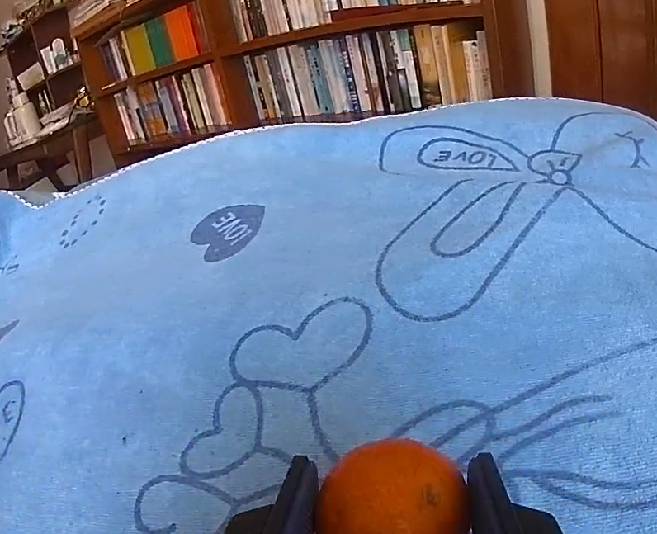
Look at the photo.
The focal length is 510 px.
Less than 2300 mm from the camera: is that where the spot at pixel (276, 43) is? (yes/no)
yes
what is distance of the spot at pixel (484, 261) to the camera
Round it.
about 27 cm
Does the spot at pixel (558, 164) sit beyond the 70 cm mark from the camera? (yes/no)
no
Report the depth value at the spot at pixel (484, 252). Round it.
about 28 cm
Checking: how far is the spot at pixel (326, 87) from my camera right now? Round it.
about 133 cm
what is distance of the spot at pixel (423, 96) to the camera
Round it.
about 118 cm
